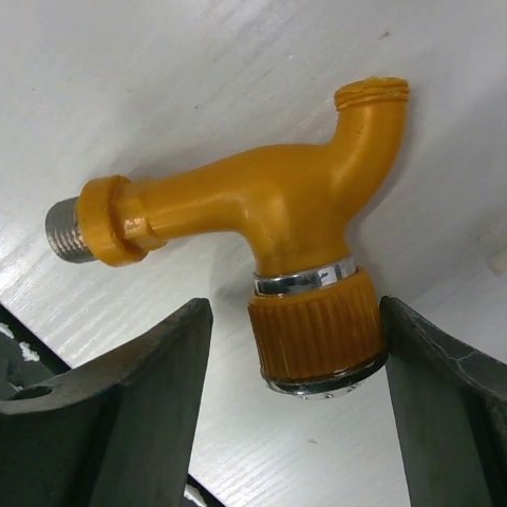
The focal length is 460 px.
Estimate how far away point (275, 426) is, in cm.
17.3
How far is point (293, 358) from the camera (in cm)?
12.2
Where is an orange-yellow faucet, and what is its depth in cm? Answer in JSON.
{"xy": [283, 194], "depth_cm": 12.1}
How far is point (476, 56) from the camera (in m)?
0.125
